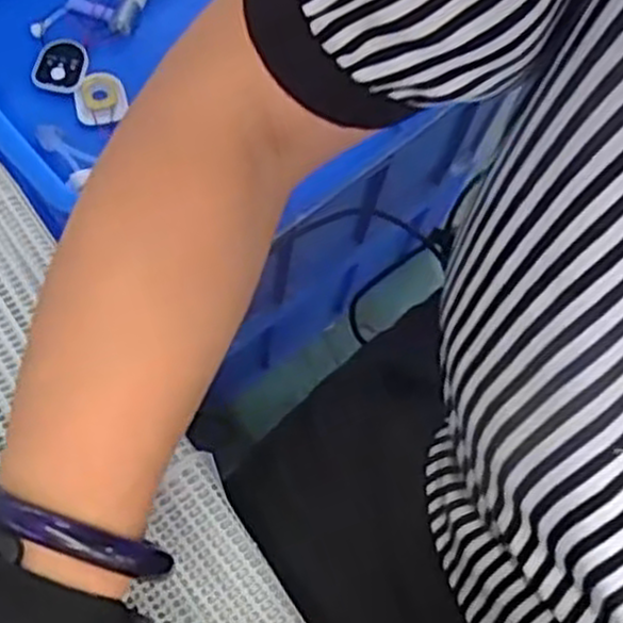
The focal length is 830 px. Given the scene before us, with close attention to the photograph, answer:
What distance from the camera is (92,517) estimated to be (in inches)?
9.81

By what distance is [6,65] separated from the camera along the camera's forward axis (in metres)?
0.79

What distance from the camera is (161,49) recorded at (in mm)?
807

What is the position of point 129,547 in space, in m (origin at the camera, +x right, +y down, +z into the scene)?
(-0.057, 0.073, 0.253)

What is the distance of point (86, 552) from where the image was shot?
24.6 cm

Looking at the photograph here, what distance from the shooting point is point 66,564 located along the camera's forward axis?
0.24 meters

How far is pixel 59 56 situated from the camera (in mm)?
772

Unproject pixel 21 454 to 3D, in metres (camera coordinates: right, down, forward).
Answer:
(-0.094, 0.046, 0.256)

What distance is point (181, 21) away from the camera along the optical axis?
822mm

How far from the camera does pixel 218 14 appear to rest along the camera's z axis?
288 millimetres

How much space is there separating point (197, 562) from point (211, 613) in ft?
0.07

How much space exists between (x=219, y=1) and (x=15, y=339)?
7.66 inches

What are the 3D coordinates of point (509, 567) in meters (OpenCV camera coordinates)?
(0.084, 0.113, 0.394)

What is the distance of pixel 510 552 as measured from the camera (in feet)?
1.28
